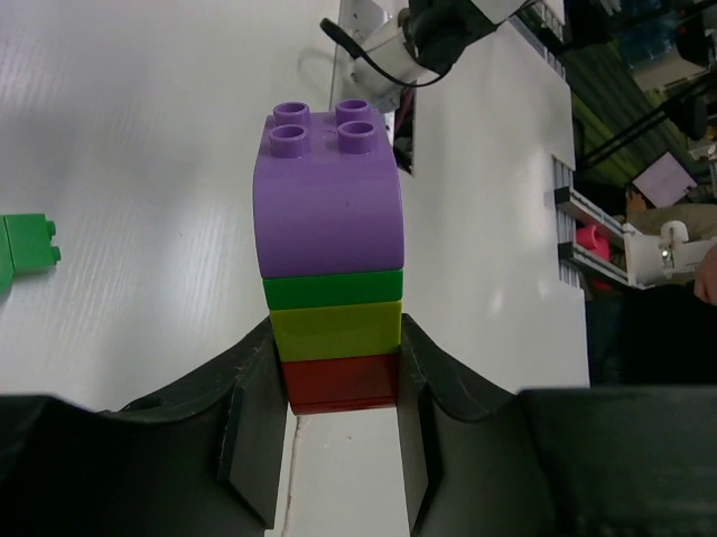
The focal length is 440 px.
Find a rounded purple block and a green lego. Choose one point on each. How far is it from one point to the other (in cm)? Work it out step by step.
Rounded purple block: at (327, 192), depth: about 9.4 cm
Green lego: at (30, 232), depth: about 25.2 cm
Offset in the image plane: about 18.5 cm
Depth offset = 25.2 - 9.4 = 15.8 cm
Distance = sqrt(offset in the image plane^2 + depth offset^2) = sqrt(18.5^2 + 15.8^2) = 24.3 cm
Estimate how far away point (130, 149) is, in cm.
32.3
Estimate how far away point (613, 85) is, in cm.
394.5
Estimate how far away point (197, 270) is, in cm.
34.3
